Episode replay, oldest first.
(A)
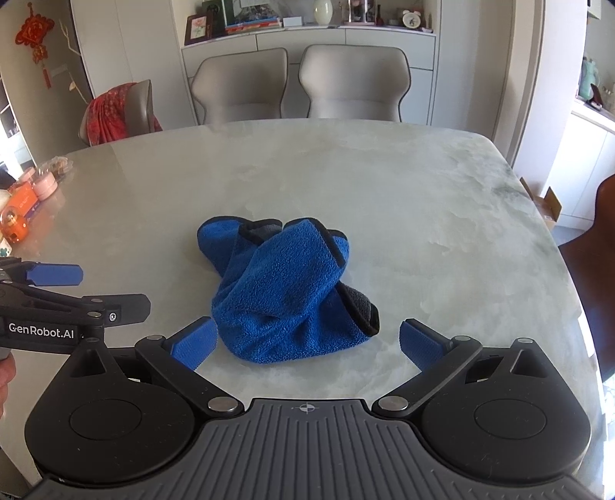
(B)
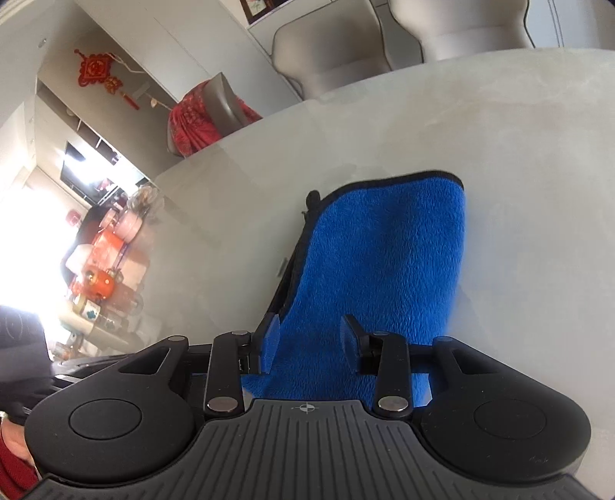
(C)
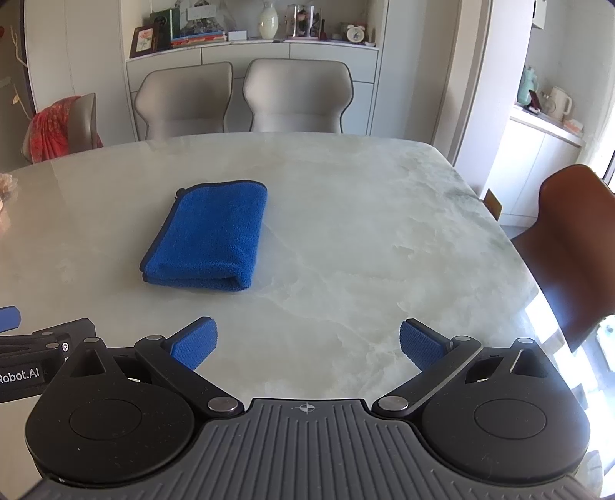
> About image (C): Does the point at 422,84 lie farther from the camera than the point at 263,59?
Yes
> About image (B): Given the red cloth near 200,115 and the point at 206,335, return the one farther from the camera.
The red cloth near 200,115
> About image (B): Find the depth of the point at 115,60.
About 2114 mm
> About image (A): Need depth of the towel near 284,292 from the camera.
About 252 mm
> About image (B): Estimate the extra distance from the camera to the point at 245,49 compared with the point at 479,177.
About 907 mm
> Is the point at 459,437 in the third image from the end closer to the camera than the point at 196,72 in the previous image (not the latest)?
Yes
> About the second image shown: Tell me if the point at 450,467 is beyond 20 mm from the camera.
Yes
